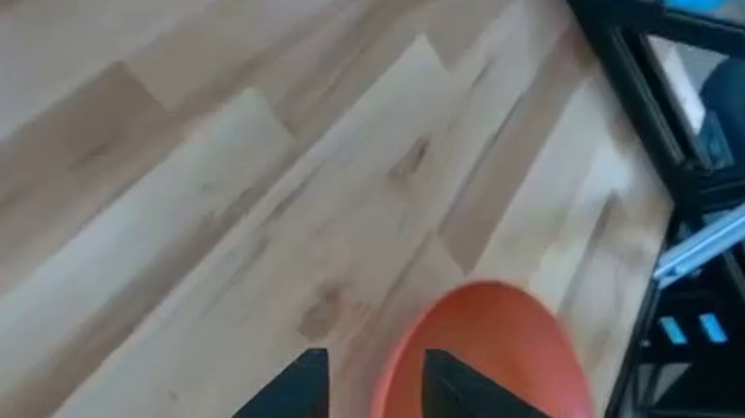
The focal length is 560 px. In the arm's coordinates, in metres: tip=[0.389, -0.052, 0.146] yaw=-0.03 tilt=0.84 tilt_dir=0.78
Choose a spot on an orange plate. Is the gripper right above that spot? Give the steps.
Orange plate: pixel (488, 323)
Going straight down, the gripper lands at: (127, 392)
Error right in the image ≈ 0.217 m
Error up in the image ≈ 0.045 m
Image right, in the arm's axes = (cos(yaw), sin(yaw)) = (cos(-0.03), sin(-0.03)) = (1.000, -0.030)
Image up, in the arm's axes = (-sin(yaw), cos(yaw)) = (0.030, 1.000)
Move = error right * image right + error up * image up = 0.217 * (1.000, -0.030) + 0.045 * (0.030, 1.000) = (0.218, 0.038) m
New position = tip + move = (0.389, -0.052) + (0.218, 0.038) = (0.607, -0.014) m
Length of the move = sqrt(0.218^2 + 0.038^2) = 0.221 m
Lined up (within 0.02 m)? 0.221 >= 0.02, so no
